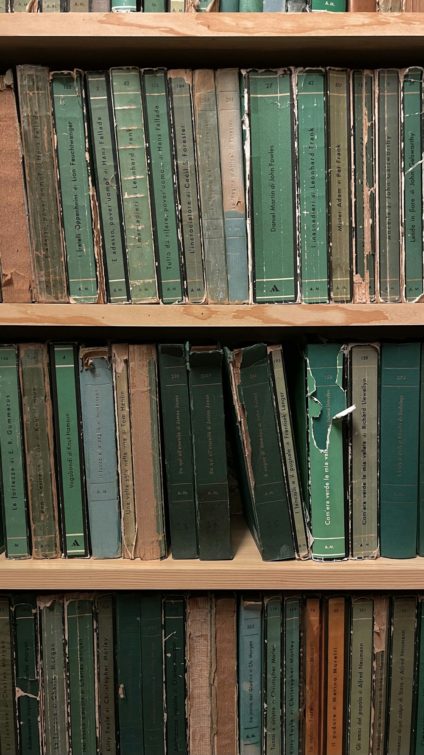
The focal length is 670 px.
the green book @ (x=41, y=183) distance from viewpoint - 55.2 centimeters
Distance (the green book @ (x=41, y=183), the teal book spine @ (x=161, y=186)) - 9.9 centimeters
direct distance the spot at (x=323, y=298)–the spot at (x=113, y=302) - 17.7 centimeters
the spot at (x=100, y=256) / the spot at (x=332, y=295) distance - 19.8 centimeters
camera-to-teal book spine @ (x=161, y=186) distance - 55.6 centimeters
lens-to-spot at (x=332, y=295) distance - 56.7 centimeters
the spot at (x=323, y=298) distance from viewpoint - 56.6 centimeters
